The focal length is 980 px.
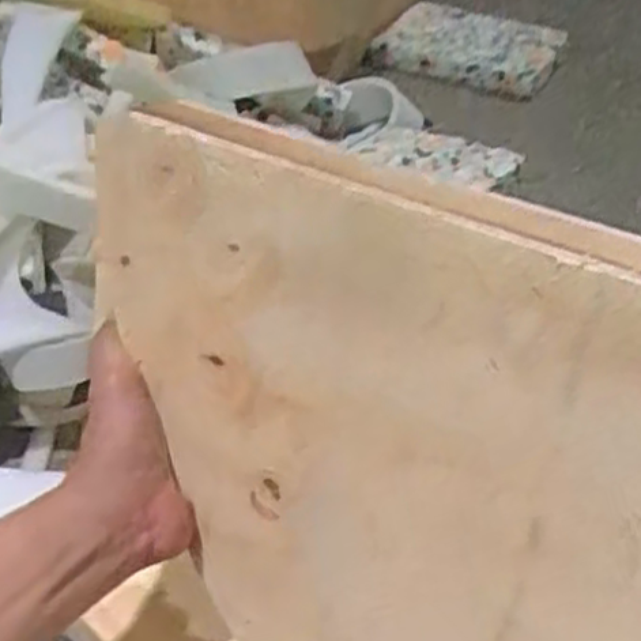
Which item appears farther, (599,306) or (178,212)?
(178,212)

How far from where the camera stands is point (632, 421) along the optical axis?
35.0 centimetres

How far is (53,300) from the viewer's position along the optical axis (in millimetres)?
846

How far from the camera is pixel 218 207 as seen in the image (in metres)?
0.446

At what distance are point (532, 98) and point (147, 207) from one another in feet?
3.449

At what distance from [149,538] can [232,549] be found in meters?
0.045

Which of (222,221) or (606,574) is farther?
(222,221)

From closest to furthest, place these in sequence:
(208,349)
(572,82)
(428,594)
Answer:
(428,594)
(208,349)
(572,82)

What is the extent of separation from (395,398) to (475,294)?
0.214ft

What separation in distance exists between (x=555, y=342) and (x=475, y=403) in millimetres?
46

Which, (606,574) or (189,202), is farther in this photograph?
(189,202)

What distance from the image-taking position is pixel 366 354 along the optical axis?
0.413 metres

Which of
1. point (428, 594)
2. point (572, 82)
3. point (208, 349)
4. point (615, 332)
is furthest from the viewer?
point (572, 82)

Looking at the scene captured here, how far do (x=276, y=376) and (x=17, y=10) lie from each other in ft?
2.859

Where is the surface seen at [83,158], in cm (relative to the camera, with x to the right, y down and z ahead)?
(-20.6, -14.1, 85.5)

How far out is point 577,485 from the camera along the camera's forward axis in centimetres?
36.9

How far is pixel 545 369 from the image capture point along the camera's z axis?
1.200 ft

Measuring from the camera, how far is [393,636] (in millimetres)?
445

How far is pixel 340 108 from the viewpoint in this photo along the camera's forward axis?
1.285m

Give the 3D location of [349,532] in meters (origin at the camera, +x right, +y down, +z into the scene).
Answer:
(0.013, 0.097, 0.448)

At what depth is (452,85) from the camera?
1405 millimetres

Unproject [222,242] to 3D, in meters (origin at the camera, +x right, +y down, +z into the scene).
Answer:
(-0.045, -0.035, 0.448)

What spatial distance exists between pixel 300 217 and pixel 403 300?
0.193 ft
